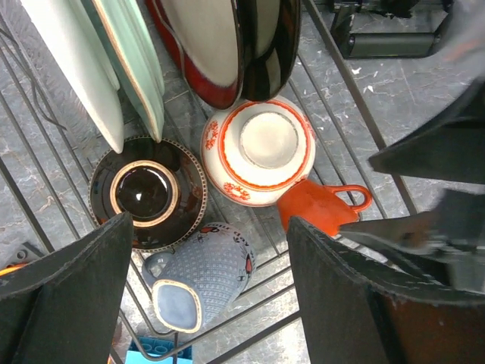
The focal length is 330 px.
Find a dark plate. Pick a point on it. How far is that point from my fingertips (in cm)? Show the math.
Where the fingertips would meet: at (210, 224), depth ≈ 14.9 cm
Dark plate: at (152, 176), depth ≈ 26.2 cm
Ahead = object depth − fingertip depth = 26.2 − 14.9 = 11.3 cm
Right of the fingertips ≈ -4.8 cm
Down from the fingertips ≈ -2.4 cm
Distance = √(ahead² + right² + down²) = √(11.3² + (-4.8)² + (-2.4)²) = 12.5 cm
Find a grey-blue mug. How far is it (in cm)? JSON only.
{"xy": [201, 280], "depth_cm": 24.0}
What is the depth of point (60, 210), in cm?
33.7
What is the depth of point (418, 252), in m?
0.14
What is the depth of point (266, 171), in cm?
27.8
